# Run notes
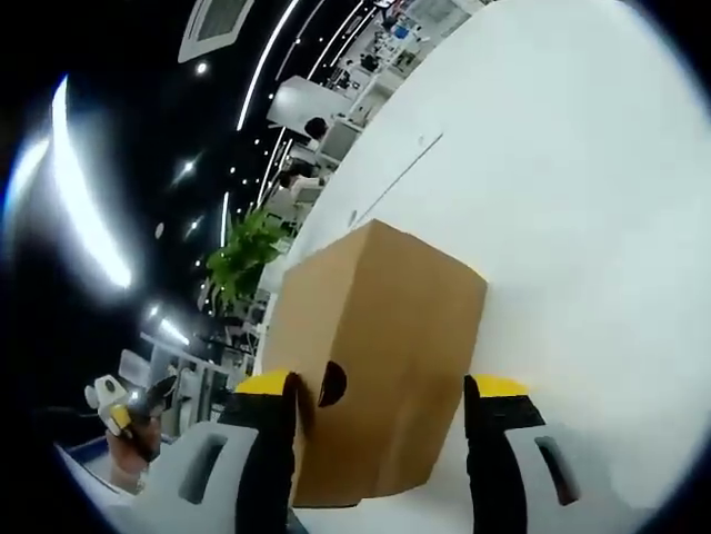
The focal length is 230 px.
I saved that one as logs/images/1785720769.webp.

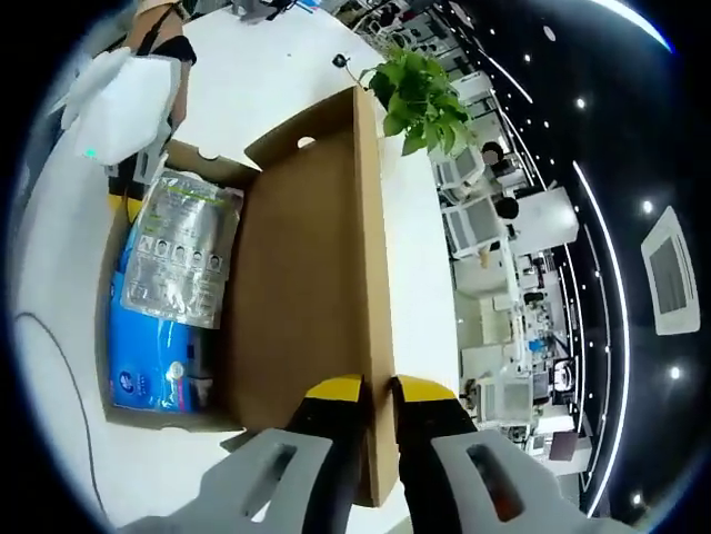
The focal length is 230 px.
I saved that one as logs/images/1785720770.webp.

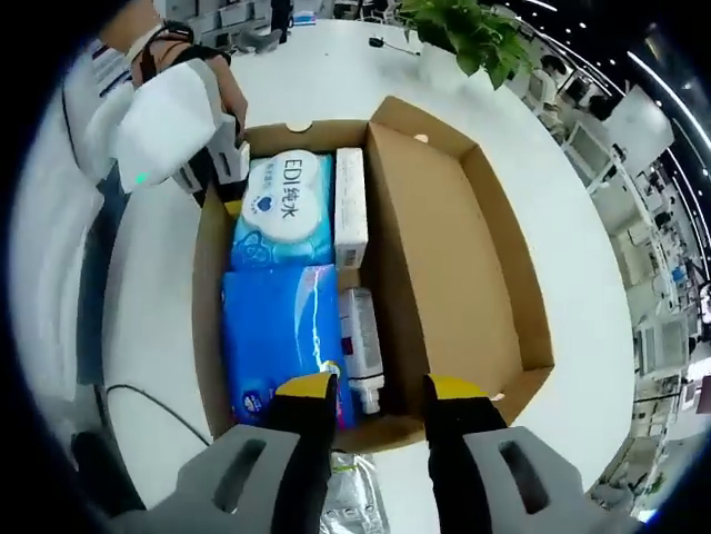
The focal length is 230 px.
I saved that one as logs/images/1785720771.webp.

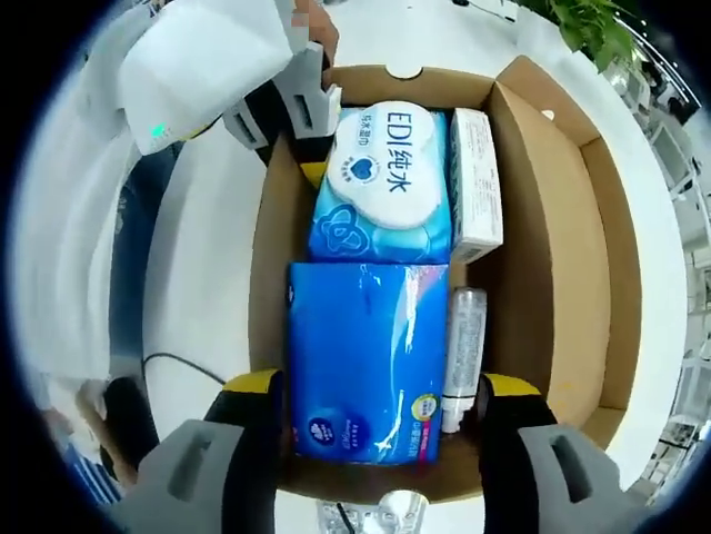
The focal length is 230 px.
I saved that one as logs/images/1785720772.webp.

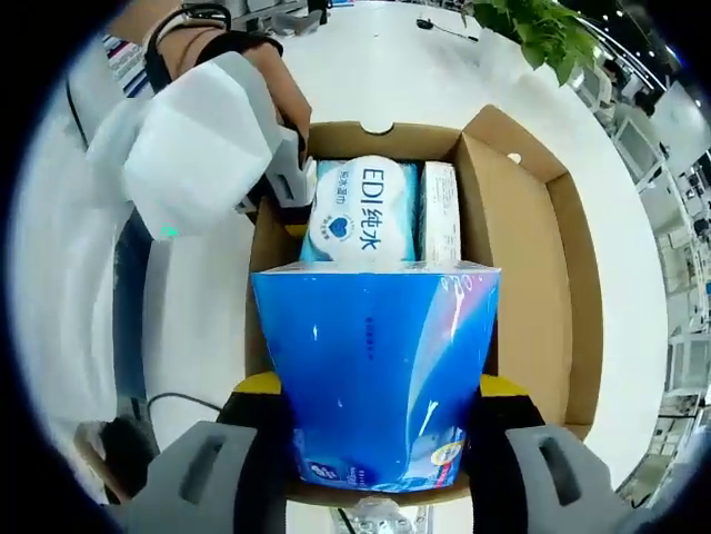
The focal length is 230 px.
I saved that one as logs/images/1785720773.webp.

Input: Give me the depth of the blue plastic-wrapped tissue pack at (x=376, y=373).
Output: 7.4 centimetres
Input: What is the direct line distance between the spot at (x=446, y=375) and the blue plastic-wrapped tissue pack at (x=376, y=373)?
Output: 2.5 centimetres
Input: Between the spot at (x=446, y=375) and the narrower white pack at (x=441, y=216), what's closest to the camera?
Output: The spot at (x=446, y=375)
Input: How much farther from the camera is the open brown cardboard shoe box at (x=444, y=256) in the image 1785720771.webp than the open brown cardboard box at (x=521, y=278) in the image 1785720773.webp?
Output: 4.4 centimetres
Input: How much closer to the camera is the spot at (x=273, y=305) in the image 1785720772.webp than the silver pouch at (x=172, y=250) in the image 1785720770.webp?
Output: 4.7 centimetres
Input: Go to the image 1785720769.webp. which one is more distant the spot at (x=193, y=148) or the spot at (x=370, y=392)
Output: The spot at (x=193, y=148)
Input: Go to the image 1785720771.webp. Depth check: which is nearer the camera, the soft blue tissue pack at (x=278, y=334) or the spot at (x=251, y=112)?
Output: The soft blue tissue pack at (x=278, y=334)
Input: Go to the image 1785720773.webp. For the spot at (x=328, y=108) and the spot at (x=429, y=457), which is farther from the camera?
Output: The spot at (x=328, y=108)
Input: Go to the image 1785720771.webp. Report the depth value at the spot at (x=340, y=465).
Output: 17.2 centimetres
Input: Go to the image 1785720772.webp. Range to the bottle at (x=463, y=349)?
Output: 14.9 centimetres
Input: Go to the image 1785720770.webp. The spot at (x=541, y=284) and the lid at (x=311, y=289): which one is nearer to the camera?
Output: The lid at (x=311, y=289)
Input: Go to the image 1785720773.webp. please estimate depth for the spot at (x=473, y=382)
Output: 7.7 centimetres
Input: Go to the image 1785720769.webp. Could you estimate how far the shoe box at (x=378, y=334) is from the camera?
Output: 10.2 centimetres
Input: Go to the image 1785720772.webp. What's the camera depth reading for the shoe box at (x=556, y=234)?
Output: 10.5 centimetres
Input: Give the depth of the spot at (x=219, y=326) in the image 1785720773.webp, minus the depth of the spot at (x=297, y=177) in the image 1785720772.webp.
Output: 5.5 centimetres
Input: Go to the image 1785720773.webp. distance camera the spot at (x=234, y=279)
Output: 22.2 centimetres
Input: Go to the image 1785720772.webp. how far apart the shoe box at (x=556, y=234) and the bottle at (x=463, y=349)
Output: 9.9 centimetres
